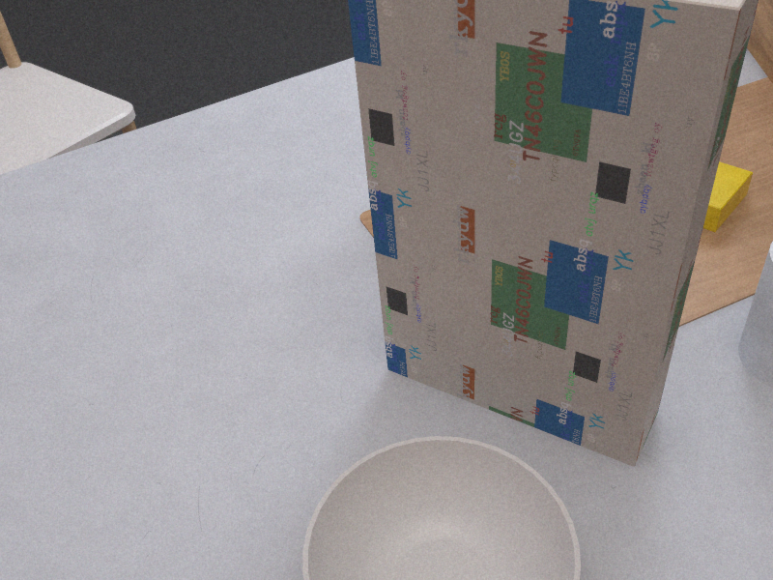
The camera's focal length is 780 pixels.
Prompt: Say the depth of the spot at (443, 488). I need it in m.
Response: Roughly 0.49 metres from the viewpoint.

Prompt: Distance of the spot at (573, 72) from the lens? I need it in m.
Response: Roughly 0.37 metres from the viewpoint.

Prompt: Which sits closer to the camera, the spot at (408, 201) or the spot at (190, 88), in this frame?
Response: Looks like the spot at (408, 201).

Prompt: What's the depth of the spot at (617, 566) in this frame? I need it in m.
Response: That's 0.47 metres.

Prompt: Quick one: depth of the spot at (368, 107)? I need it in m.
Response: About 0.45 metres.

Prompt: depth from camera for the spot at (420, 486)
I need it in m.
Response: 0.49 metres from the camera.

Prompt: I'm wondering how far the spot at (617, 566) is from the spot at (443, 488). I need it in m.
Response: Around 0.11 metres.

